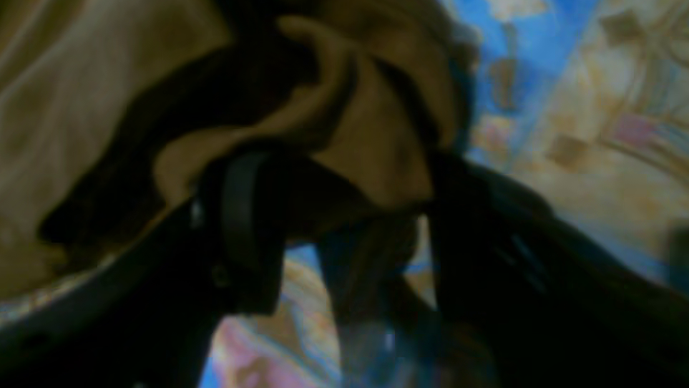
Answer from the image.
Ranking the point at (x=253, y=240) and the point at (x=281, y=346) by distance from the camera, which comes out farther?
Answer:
the point at (x=281, y=346)
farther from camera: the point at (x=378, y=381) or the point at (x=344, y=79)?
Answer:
the point at (x=378, y=381)
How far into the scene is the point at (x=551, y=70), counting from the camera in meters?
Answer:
0.103 m
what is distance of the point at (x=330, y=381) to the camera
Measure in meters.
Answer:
0.125 m
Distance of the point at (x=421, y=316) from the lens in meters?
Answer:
0.112 m
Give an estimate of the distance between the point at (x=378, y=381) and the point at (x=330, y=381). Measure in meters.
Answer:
0.017 m
